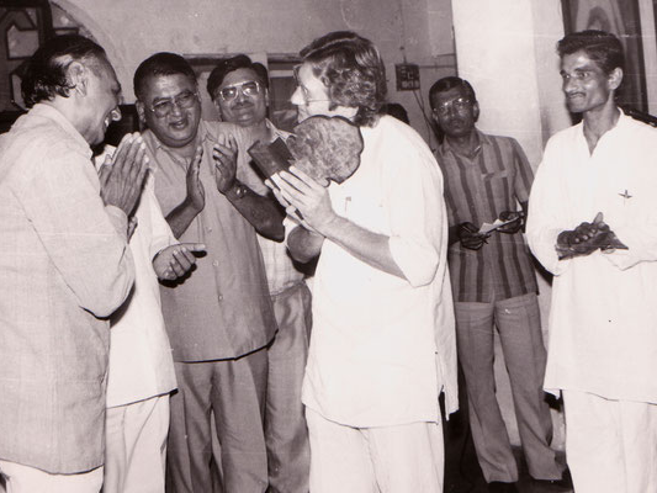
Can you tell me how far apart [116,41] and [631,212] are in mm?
5477

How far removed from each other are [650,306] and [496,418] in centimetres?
132

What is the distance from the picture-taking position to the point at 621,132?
303 centimetres

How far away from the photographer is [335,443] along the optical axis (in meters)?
2.40

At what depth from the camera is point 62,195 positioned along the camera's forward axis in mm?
2021

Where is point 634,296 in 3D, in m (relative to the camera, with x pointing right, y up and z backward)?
(1.15, -0.19, -2.96)

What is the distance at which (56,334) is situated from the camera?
209 cm

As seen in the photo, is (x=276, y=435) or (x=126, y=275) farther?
(x=276, y=435)

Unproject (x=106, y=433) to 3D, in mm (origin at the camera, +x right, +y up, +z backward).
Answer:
(-777, -654, -2743)

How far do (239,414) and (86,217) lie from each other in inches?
64.7

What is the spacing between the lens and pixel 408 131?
7.93 ft

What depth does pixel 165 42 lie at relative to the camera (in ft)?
24.5

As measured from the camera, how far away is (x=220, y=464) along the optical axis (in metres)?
3.80

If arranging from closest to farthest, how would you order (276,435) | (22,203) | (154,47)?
1. (22,203)
2. (276,435)
3. (154,47)

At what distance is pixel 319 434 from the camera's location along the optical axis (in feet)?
7.93

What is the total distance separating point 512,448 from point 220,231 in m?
2.19

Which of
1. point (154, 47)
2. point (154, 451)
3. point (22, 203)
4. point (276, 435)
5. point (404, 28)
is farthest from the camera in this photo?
point (404, 28)

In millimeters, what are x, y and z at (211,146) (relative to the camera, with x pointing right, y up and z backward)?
(-527, 452, -3529)

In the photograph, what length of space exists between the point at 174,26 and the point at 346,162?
19.1 ft

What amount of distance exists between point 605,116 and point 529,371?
1443mm

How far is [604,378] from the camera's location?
301cm

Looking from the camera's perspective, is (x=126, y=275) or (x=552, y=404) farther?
(x=552, y=404)
